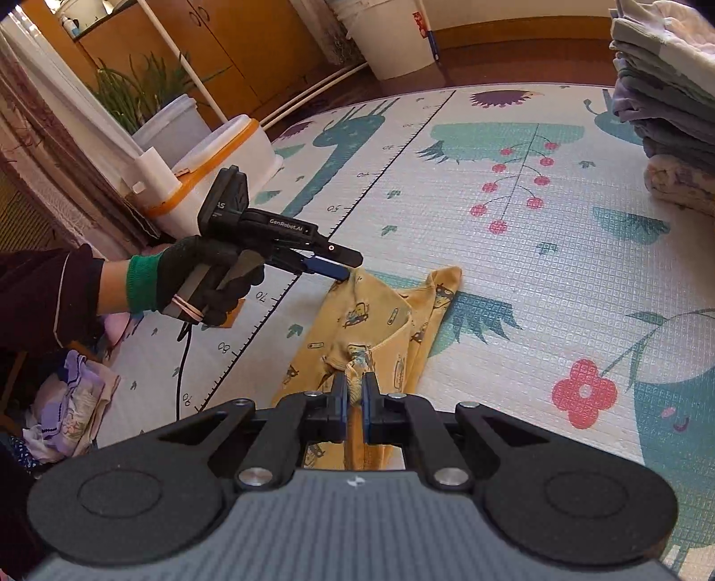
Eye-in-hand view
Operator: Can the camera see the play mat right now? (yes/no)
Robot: yes
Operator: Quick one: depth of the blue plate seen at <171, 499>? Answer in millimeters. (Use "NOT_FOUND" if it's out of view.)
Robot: NOT_FOUND
